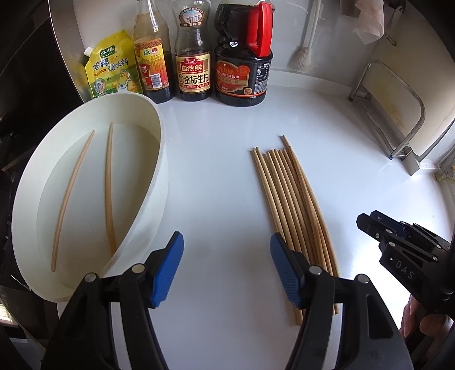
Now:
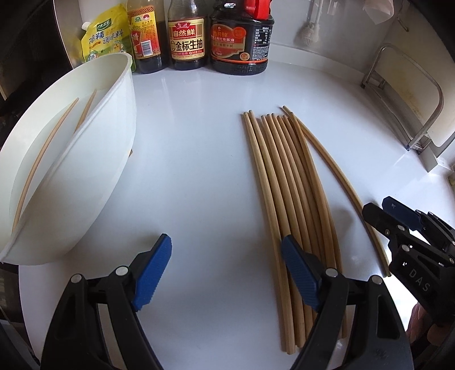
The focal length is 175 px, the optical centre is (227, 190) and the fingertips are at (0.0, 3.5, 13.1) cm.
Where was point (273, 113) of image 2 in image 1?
[275, 148]
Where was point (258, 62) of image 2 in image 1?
[258, 94]
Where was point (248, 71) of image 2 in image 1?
[250, 103]
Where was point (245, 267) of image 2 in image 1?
[252, 265]
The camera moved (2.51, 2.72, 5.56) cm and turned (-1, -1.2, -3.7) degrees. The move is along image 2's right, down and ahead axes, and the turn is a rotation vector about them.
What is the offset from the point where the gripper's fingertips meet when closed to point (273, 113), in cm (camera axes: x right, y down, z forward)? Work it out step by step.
Match in image 1: (275, 148)
Lens distortion: too large to triangulate
Depth by eye: about 19.3 cm
Right of the camera: about 5.7 cm
Down from the camera: about -9.4 cm
Offset = (right, down, depth) - fingertips = (5.7, -9.4, 19.3) - (0.0, 3.5, 13.1) = (5.7, -12.9, 6.2) cm
Between the fingers? no
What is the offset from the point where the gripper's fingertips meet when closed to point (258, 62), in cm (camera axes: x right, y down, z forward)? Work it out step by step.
Match in image 1: (258, 94)
Lens distortion: too large to triangulate
Depth by eye: about 21.8 cm
Right of the camera: about 4.9 cm
Down from the camera: about -20.2 cm
Offset = (right, down, depth) - fingertips = (4.9, -20.2, 21.8) - (0.0, 3.5, 13.1) = (4.9, -23.7, 8.7) cm
Between the fingers? no
